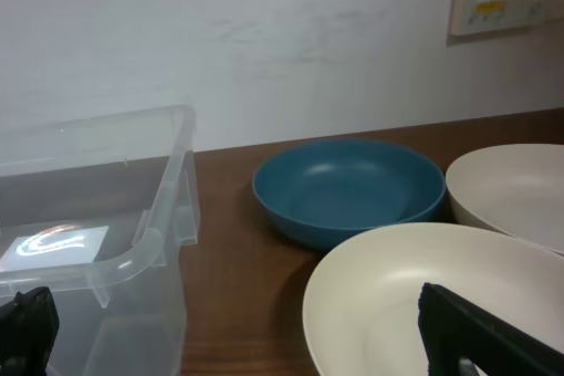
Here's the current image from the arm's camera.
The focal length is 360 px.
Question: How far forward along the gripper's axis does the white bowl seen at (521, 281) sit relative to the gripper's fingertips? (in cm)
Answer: Around 14.5 centimeters to go.

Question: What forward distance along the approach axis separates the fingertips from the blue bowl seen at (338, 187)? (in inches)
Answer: 13.5 inches more.

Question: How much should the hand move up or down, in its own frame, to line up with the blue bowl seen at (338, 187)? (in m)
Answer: The up/down move of the end effector in its own frame that lines it up with the blue bowl seen at (338, 187) is 0.135 meters down.

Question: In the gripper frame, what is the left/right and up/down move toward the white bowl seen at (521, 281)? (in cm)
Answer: Go 22.4 centimeters to the right and 11.6 centimeters down.

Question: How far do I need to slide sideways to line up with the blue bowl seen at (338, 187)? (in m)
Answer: Around 0.139 meters to the right.

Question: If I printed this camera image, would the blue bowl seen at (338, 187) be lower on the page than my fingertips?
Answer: No.

